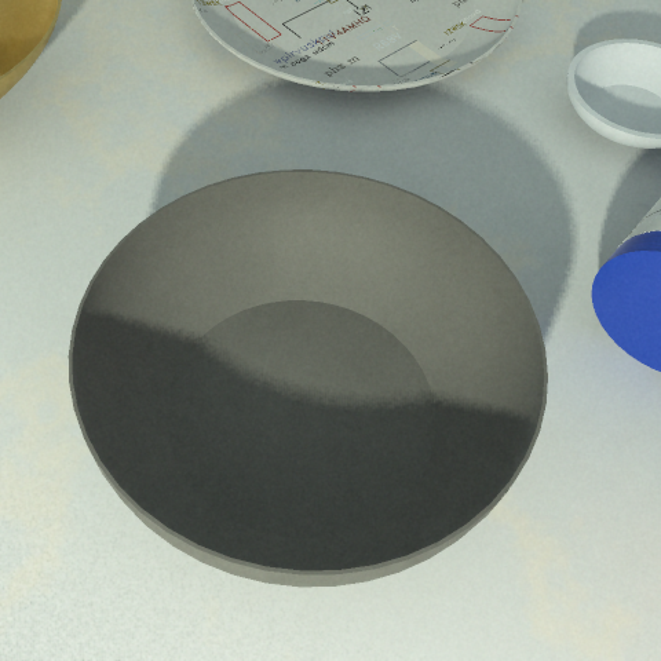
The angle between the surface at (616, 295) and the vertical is 0 degrees.
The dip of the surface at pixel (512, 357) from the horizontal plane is 71 degrees.
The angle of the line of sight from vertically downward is 34 degrees.
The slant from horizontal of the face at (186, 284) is 49 degrees.
